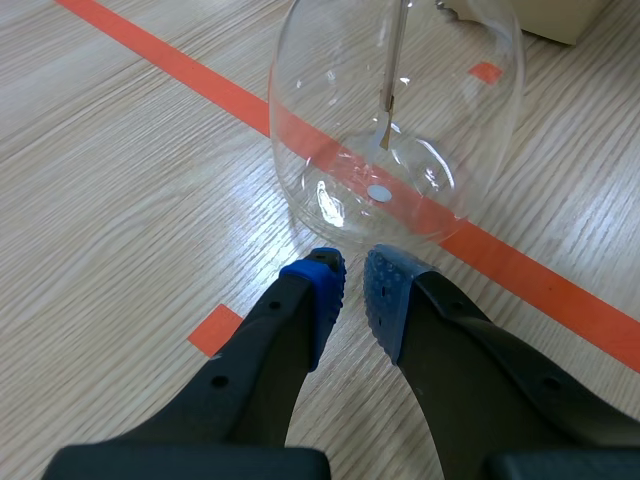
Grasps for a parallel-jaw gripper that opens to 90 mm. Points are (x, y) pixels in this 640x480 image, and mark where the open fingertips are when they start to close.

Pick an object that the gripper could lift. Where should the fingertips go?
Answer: [[356, 126], [413, 126]]

